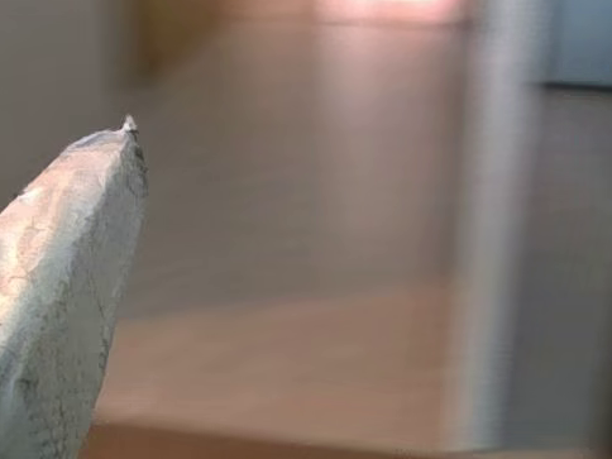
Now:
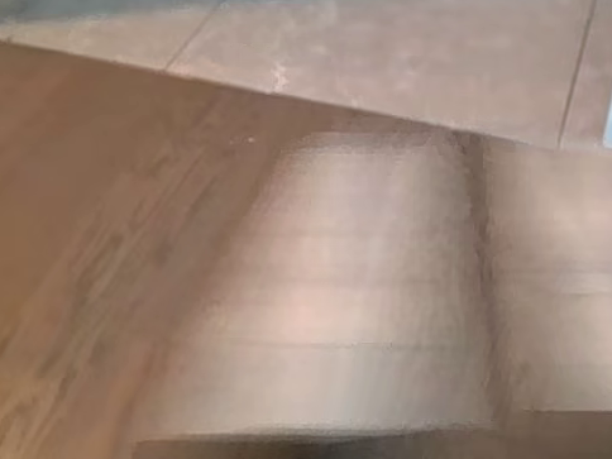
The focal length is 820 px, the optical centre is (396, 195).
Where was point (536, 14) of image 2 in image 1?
[383, 321]
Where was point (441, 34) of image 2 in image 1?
[294, 347]
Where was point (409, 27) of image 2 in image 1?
[261, 342]
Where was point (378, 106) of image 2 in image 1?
[234, 425]
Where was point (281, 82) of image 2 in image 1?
[133, 408]
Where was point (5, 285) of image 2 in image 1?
out of view
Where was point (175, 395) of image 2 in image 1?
out of view
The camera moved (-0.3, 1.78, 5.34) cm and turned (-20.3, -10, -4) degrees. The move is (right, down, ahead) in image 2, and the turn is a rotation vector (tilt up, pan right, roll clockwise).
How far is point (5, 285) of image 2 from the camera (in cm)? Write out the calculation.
Match in image 1: out of view, so can't triangulate
Estimated depth: about 96.2 cm
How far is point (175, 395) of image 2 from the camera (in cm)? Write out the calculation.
Match in image 1: out of view, so can't triangulate
Estimated depth: about 86.7 cm
